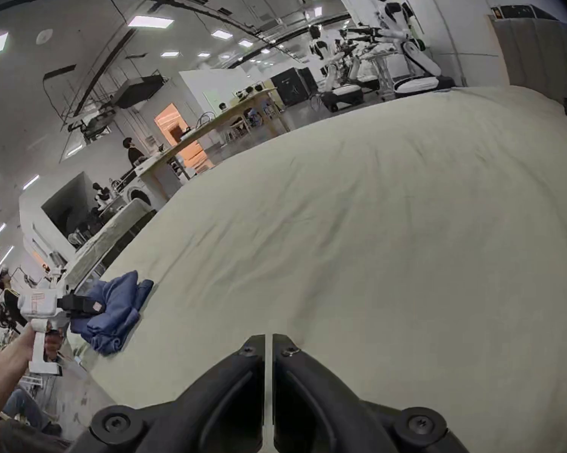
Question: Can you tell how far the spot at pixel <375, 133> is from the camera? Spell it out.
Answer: Fifty-two centimetres

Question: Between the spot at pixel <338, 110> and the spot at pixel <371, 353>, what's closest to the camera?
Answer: The spot at pixel <371, 353>

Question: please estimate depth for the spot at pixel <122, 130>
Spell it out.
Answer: Five hundred eighty-three centimetres

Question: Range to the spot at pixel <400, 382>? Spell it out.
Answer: Eleven centimetres

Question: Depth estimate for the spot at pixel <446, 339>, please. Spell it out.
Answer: Twelve centimetres

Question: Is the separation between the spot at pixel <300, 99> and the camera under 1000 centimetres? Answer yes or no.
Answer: Yes

